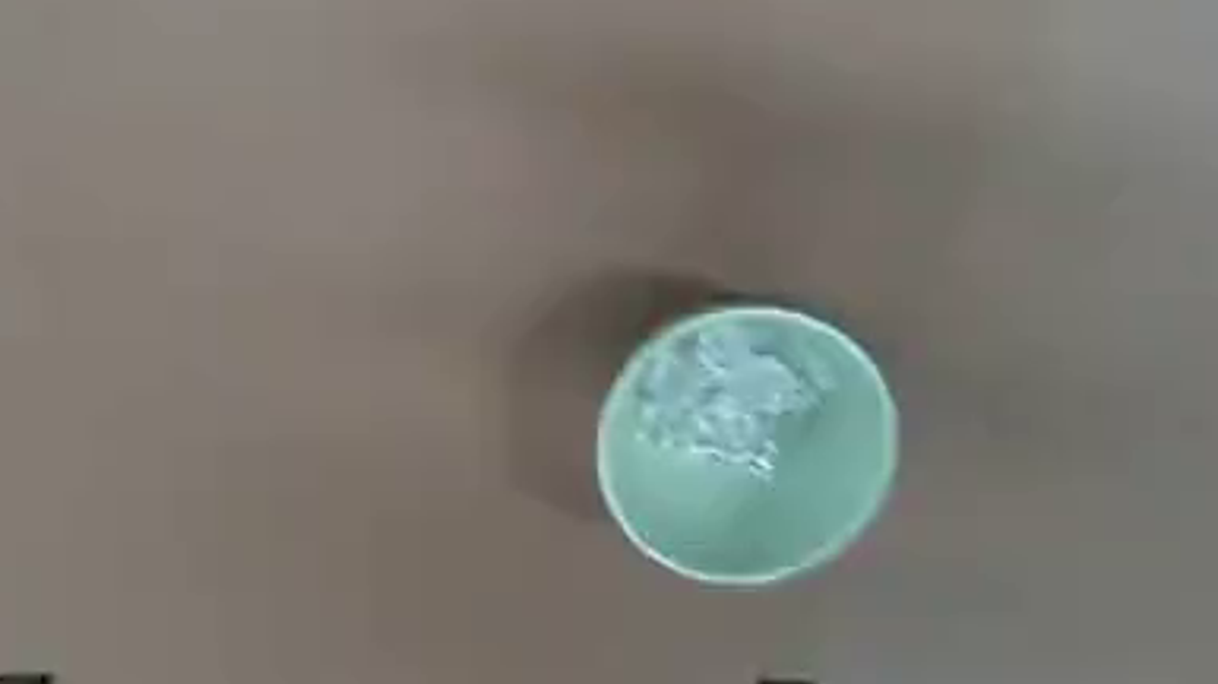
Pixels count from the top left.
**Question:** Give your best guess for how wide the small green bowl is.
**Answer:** approx. 12.0 centimeters

